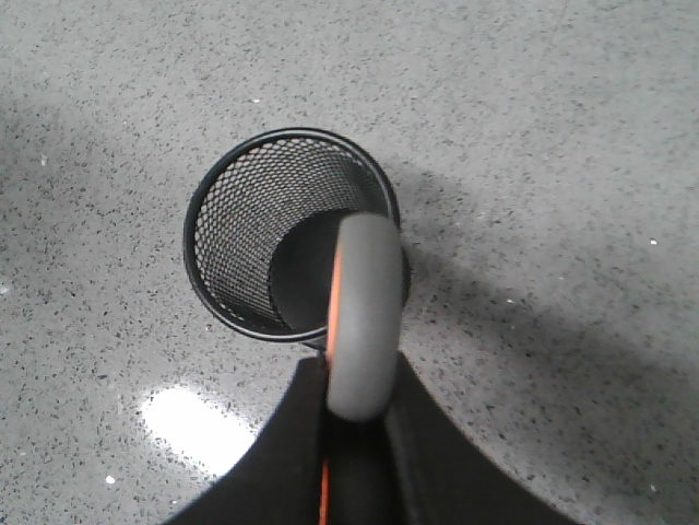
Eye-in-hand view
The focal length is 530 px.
What distance separates the surface at (182,346) from the surface at (665,194)? A rough figure will do.

11 inches

What distance is the surface at (659,382) from the camera at? A rough figure will do.

10 inches

Is the gap between the camera and the surface at (182,346) smaller than 30 inches? Reply YES or NO.

YES

In terms of depth, which comes first from the camera: the surface at (333,126) or the surface at (616,358)?

The surface at (616,358)

Quick one: depth of the surface at (526,231)? A rough figure will do.

12 inches

the surface at (332,444) vs the surface at (665,194), which is further away

The surface at (665,194)

Report the point-to-point distance between the surface at (526,231) and the surface at (659,382). A rough figure will do.

4 inches

